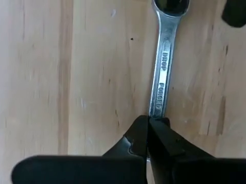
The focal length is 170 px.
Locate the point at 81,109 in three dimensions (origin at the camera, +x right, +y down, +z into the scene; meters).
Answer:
(-0.023, 0.010, 0.095)

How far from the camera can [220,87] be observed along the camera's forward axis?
0.313 ft

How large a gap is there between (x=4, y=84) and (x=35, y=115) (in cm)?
2.3

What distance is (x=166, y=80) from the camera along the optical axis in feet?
0.310

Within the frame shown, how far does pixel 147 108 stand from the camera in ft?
0.318

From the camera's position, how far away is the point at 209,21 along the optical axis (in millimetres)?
90

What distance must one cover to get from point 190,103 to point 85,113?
6.3 centimetres

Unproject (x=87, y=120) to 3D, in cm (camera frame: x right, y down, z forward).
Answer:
(-2.0, 1.7, 9.6)

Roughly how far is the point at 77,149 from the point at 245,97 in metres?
0.107

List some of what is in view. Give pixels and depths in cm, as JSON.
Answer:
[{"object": "silver wrench", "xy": [162, 76], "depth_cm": 9.4}]

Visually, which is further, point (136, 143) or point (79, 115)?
point (79, 115)

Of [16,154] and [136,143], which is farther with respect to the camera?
[16,154]

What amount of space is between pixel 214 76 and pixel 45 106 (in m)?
0.099

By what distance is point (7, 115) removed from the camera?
0.307 ft

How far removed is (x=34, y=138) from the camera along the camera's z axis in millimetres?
97

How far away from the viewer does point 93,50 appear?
0.293 ft

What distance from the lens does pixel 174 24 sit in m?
0.090
